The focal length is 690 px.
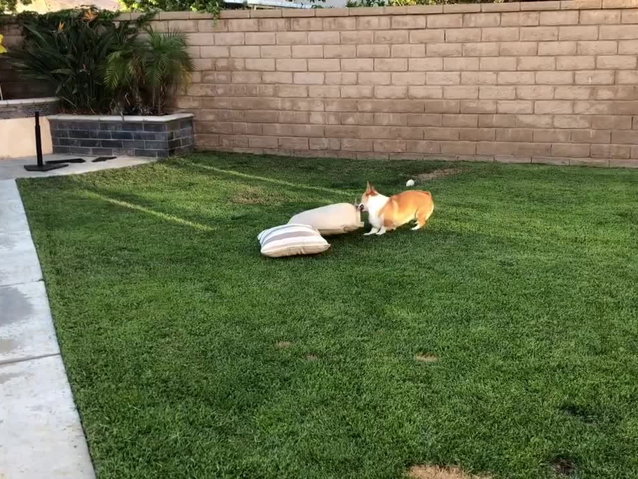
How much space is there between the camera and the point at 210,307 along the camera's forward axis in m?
3.70

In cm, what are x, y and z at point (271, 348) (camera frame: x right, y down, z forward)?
(-21, 49, 315)

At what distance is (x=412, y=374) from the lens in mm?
2848

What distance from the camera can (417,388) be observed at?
2.72 metres

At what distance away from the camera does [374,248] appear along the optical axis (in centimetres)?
481

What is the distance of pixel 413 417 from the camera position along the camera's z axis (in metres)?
2.50

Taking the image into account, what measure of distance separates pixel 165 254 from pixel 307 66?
16.4ft

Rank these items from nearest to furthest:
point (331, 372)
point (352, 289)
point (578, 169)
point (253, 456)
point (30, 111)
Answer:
point (253, 456) → point (331, 372) → point (352, 289) → point (578, 169) → point (30, 111)

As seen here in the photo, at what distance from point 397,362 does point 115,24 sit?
8.17m

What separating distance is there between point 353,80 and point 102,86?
343 centimetres

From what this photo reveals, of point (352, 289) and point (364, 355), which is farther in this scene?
point (352, 289)

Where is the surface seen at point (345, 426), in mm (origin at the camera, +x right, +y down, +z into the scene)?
(93, 663, 2459)

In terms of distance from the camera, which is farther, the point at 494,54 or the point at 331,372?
the point at 494,54

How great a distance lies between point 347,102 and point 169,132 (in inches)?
92.5

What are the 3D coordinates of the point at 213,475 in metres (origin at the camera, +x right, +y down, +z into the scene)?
(-0.33, 0.74, 2.21)

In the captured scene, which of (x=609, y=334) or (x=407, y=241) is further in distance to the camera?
(x=407, y=241)

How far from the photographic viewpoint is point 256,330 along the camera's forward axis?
3.38 m

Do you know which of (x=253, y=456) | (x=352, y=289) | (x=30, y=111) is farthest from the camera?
(x=30, y=111)

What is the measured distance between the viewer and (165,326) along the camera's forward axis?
135 inches

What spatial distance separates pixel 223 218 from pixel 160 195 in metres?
1.32

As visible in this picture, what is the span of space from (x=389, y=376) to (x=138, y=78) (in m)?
7.43

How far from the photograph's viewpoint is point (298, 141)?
9.42m

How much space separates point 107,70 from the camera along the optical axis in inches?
357
